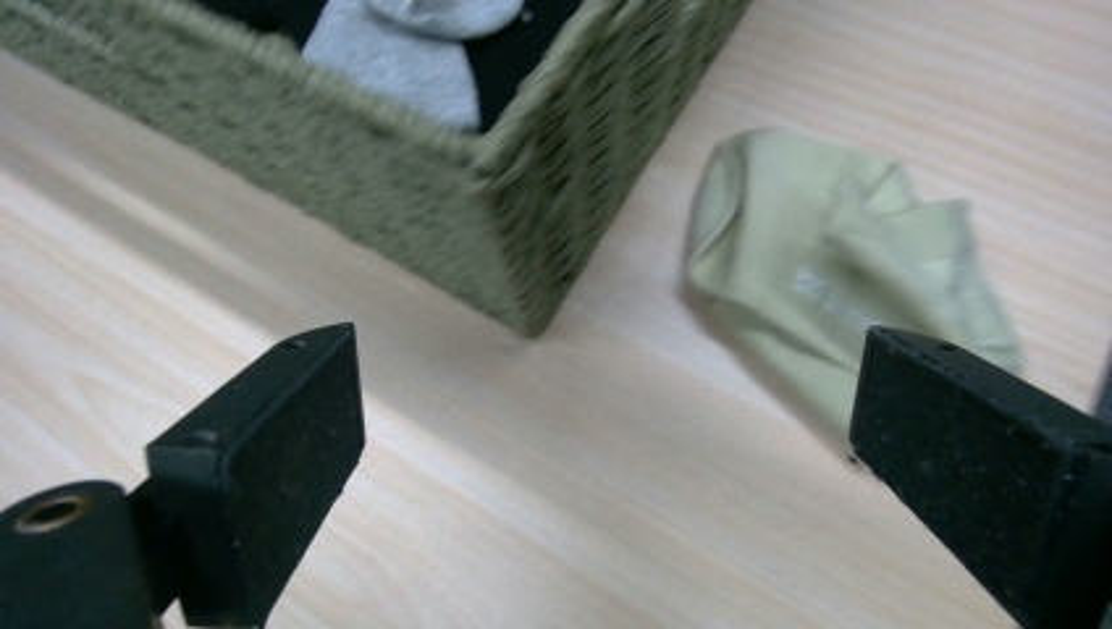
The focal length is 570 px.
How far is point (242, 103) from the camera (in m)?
0.16
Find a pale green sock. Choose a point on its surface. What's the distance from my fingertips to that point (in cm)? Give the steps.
Where the fingertips would meet: pixel (600, 347), depth: about 11.2 cm
Pale green sock: pixel (840, 281), depth: about 20.2 cm
Forward = object depth - fingertip depth = 20.2 - 11.2 = 9.0 cm
Right of the fingertips: about 9.2 cm
Down from the fingertips: about -1.8 cm
Distance = sqrt(forward^2 + right^2 + down^2) = sqrt(9.0^2 + 9.2^2 + (-1.8)^2) = 13.0 cm
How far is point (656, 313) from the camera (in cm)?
22.1
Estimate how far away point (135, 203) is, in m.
0.26
